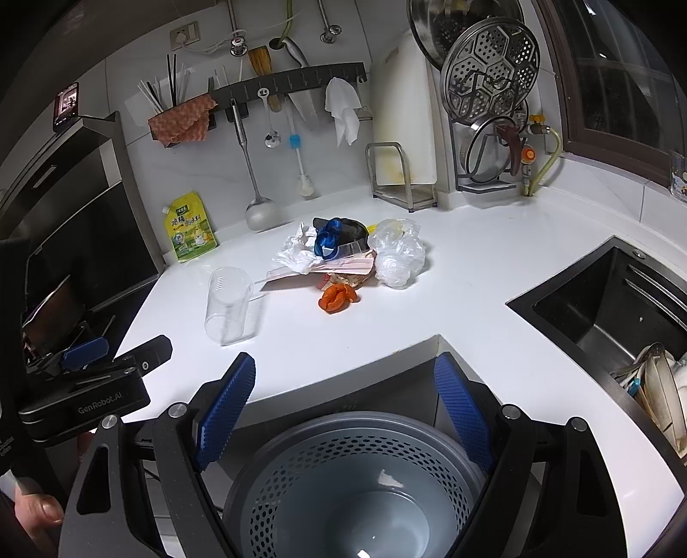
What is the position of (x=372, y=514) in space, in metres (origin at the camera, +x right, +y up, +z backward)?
(0.048, -0.375, -0.330)

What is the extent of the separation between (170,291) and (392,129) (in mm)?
643

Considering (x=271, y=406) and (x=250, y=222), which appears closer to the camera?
(x=271, y=406)

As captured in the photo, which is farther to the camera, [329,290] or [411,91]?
[411,91]

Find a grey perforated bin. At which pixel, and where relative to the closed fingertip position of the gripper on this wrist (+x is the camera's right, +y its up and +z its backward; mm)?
[357,485], offset (18, -273, -212)

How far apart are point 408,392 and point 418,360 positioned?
0.252 feet

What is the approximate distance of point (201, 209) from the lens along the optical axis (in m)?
0.632

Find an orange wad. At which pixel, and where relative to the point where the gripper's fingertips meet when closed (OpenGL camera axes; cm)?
[338, 298], offset (-0.9, 2.9, -18.7)

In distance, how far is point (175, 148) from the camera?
1.736 ft

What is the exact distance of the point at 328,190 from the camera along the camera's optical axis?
0.730m

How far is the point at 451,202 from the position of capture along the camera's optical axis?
559mm

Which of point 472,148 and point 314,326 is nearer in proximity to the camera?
point 314,326

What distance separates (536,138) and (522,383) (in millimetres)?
679

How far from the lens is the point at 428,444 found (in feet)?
0.779

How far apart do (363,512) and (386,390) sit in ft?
0.839

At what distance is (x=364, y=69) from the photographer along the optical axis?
1.752 ft

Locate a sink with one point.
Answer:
(610,309)

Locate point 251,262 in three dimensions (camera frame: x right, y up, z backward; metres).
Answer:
(-0.194, 0.064, -0.523)

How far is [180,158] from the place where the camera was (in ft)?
1.797

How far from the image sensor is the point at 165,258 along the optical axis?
2.135ft

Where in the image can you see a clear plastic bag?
(397, 253)
